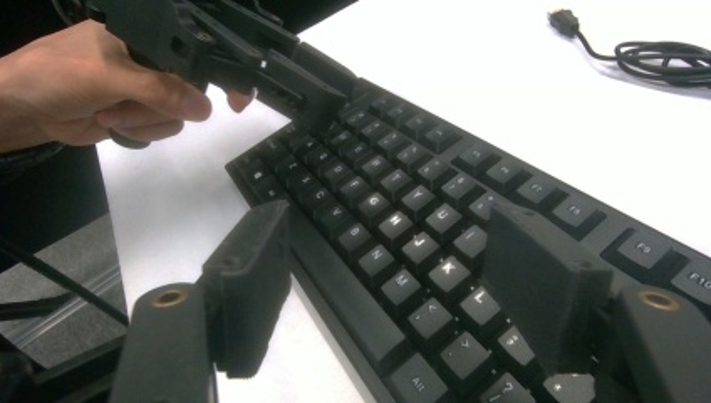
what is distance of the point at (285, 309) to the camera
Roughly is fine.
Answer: Approximately 19 centimeters.
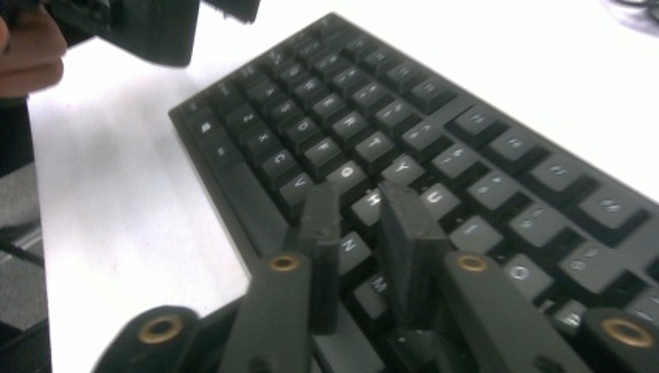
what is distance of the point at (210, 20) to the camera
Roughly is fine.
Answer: Approximately 29 centimeters.
